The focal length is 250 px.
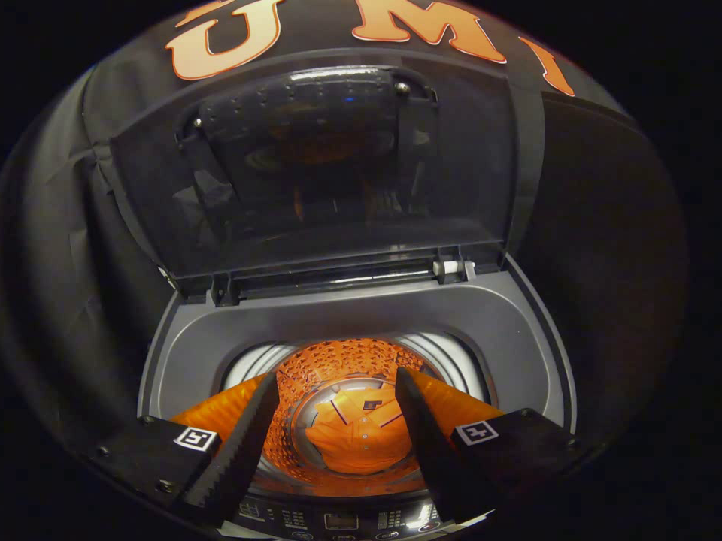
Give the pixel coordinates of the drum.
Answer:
[344, 361]

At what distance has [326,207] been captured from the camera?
0.677 ft

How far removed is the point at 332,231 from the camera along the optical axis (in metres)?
0.223

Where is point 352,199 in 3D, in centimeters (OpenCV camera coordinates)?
(-0.6, -7.0, 20.4)

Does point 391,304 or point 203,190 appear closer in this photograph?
point 203,190

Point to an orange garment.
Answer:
(359, 436)

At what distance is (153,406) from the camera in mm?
135

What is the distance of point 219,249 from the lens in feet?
0.715

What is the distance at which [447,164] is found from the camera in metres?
0.188

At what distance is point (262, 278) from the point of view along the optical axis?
0.796 feet

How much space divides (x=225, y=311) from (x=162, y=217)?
0.439 ft

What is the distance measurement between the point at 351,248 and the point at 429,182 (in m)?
0.102

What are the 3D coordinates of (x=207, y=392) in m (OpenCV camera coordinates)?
(-0.168, 0.157, 0.204)

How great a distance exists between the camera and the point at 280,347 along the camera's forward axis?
27.3 cm

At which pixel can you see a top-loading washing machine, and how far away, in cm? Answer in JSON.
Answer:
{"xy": [509, 323], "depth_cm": 20.8}

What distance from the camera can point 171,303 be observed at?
0.747 feet

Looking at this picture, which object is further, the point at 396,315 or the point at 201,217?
the point at 396,315

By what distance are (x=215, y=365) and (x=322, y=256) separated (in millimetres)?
192

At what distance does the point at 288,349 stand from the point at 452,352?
0.649 ft
